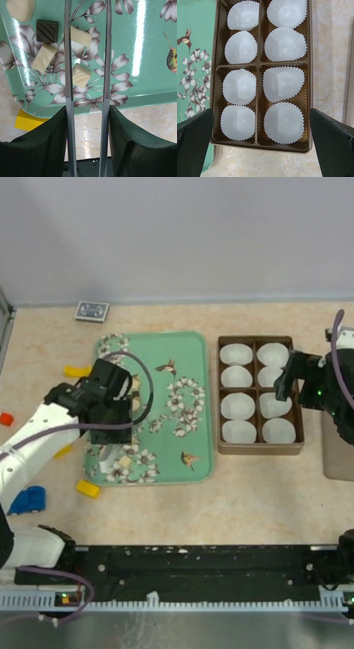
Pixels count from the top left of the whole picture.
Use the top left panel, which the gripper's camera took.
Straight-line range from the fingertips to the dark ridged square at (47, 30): 109 mm.
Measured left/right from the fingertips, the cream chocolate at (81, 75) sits 10 mm to the left.
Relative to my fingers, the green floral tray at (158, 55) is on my right.
